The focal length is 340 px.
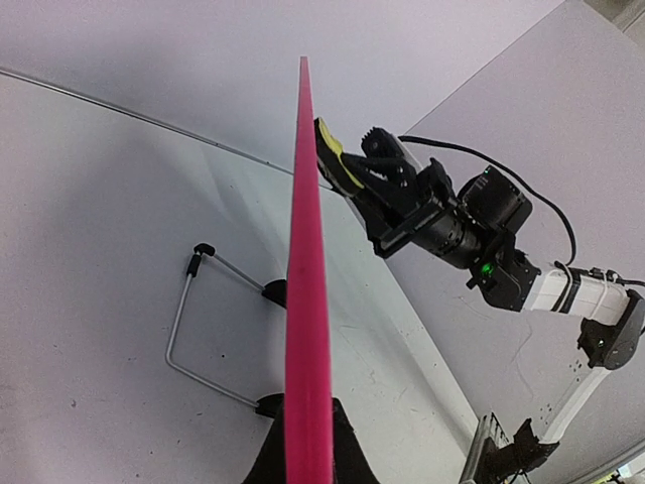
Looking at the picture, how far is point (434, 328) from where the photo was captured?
807mm

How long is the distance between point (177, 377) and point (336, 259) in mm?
429

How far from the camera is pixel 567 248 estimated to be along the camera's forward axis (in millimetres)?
652

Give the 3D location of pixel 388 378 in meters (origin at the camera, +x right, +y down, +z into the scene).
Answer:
(0.120, 0.228, 0.508)

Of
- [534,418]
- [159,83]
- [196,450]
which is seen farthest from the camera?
[534,418]

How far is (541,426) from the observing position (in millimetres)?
458

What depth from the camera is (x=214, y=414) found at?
25.5cm

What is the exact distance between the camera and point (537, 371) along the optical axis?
0.655m

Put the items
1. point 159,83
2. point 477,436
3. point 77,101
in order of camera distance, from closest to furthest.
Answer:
point 77,101, point 159,83, point 477,436

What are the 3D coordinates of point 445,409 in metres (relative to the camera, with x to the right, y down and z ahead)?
(0.261, 0.343, 0.585)

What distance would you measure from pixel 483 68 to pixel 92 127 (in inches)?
36.61

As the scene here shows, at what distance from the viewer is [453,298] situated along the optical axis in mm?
792

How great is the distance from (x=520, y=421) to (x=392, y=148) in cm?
74.9

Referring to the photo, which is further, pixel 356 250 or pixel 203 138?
pixel 356 250

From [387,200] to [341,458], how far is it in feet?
0.837

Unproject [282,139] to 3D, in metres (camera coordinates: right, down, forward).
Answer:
(-0.066, -0.204, 0.708)

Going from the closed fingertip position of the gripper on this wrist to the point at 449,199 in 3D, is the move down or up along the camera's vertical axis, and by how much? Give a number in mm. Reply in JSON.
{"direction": "up", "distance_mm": 84}

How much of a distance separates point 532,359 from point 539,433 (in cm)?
24.7

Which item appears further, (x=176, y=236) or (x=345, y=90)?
(x=345, y=90)

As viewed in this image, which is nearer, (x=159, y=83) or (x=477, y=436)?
(x=159, y=83)

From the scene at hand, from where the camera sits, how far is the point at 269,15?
0.449 meters

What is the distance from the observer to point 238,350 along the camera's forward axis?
0.327 m

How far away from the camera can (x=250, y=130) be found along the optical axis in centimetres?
63.5

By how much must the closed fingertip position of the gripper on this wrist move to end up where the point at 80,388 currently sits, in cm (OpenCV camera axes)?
(-16.3, 5.4, 9.0)

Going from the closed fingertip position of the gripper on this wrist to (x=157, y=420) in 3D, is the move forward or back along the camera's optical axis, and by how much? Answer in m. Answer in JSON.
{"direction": "forward", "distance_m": 0.121}

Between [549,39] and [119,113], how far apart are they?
1.039m

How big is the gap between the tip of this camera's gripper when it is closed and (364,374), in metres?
0.405
